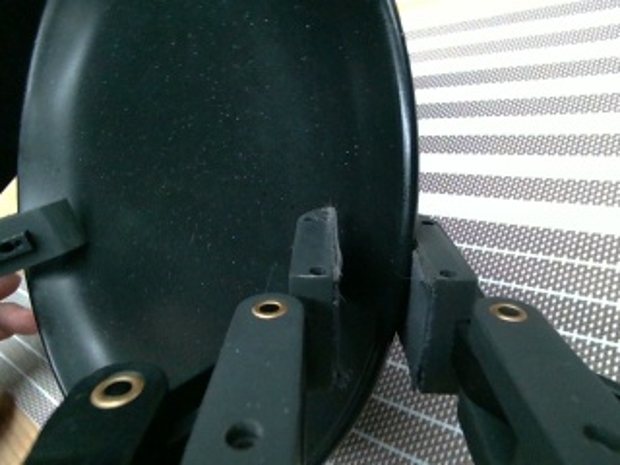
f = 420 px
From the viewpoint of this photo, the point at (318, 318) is 7.7 centimetres away.
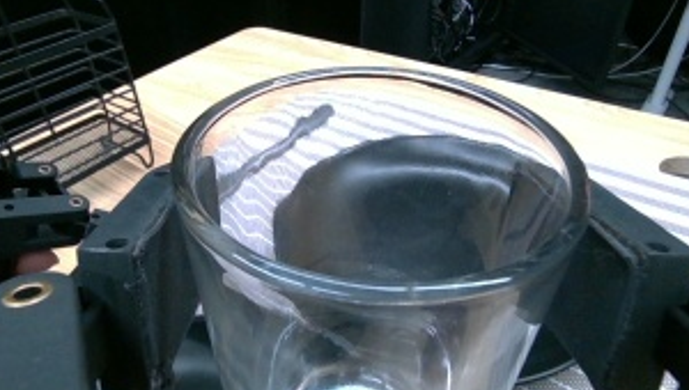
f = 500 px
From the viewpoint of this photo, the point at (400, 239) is 12.9 centimetres away.
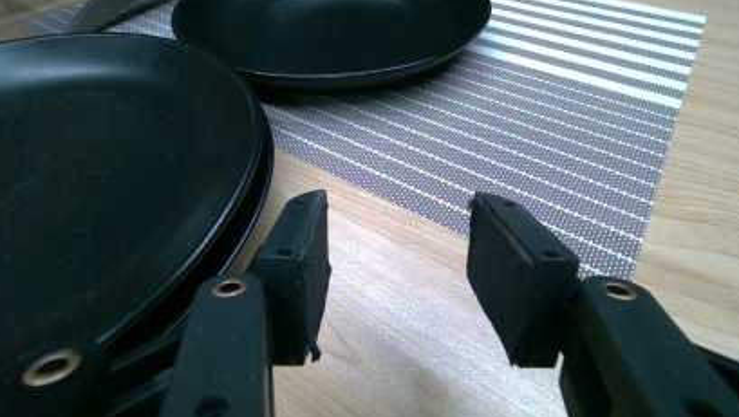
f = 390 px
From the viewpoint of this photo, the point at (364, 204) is 17.7 centimetres away.
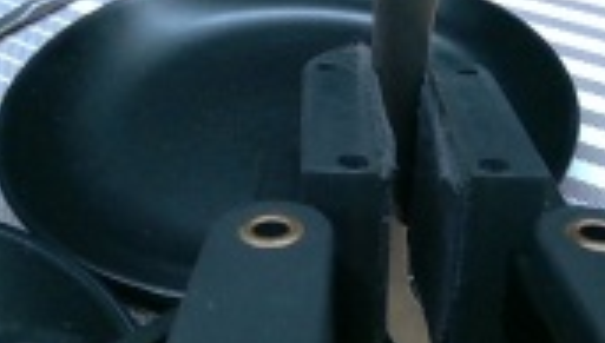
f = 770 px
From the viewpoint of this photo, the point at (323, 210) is 7.7 centimetres away.
